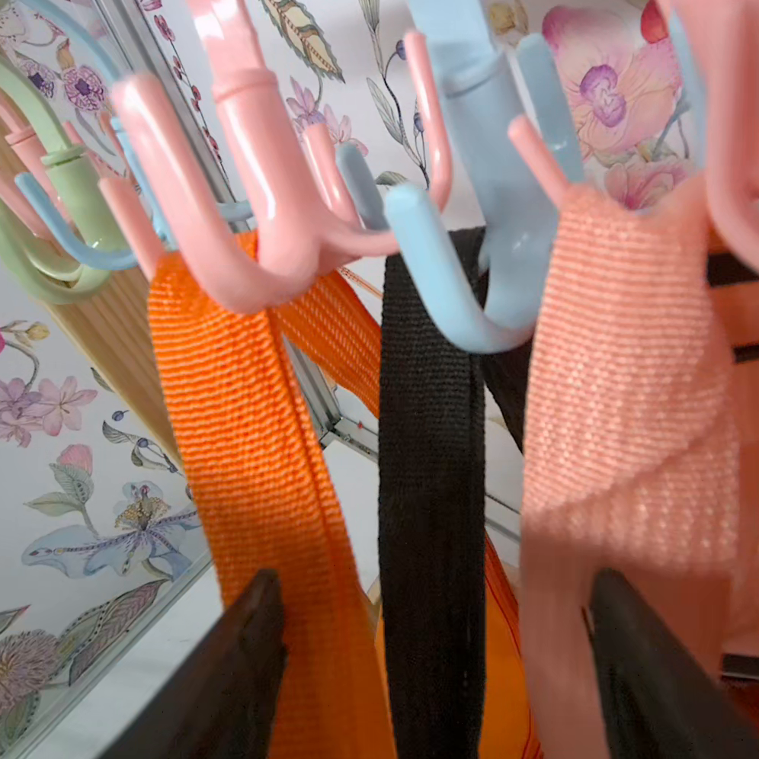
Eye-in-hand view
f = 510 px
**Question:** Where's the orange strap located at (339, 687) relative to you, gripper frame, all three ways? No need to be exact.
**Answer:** Travel 2 cm left, 1 cm down and 1 cm back.

